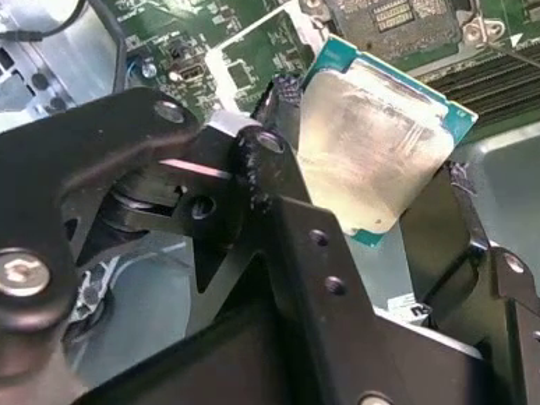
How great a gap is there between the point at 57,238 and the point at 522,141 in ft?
0.957

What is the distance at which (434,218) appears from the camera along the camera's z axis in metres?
0.139

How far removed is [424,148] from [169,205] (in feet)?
0.231

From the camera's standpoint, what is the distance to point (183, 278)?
1.146 feet

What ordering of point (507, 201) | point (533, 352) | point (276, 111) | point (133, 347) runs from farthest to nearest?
point (133, 347)
point (507, 201)
point (276, 111)
point (533, 352)

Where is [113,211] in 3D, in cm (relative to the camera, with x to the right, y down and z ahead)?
(-2.7, 0.2, 10.2)

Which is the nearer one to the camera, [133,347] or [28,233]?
[28,233]

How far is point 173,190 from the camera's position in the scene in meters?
0.106

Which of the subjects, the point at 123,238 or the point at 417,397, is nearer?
the point at 417,397

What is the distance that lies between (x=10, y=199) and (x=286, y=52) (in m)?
0.240

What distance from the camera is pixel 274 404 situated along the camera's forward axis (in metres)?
0.067

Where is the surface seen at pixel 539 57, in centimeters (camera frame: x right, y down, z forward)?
(14.3, -7.7, 27.8)

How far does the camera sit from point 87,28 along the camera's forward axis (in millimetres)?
315

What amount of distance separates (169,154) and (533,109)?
260 mm

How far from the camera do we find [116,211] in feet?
0.333

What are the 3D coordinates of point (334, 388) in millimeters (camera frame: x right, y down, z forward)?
(7, 21, 63)

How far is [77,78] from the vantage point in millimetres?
335

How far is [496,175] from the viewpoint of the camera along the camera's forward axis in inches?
11.48

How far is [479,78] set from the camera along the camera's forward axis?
11.36 inches

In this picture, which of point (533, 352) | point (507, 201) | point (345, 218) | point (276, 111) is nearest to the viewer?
point (533, 352)

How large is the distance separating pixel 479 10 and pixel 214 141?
206mm

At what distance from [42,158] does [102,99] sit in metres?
0.023

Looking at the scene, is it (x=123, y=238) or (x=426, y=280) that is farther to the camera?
(x=426, y=280)
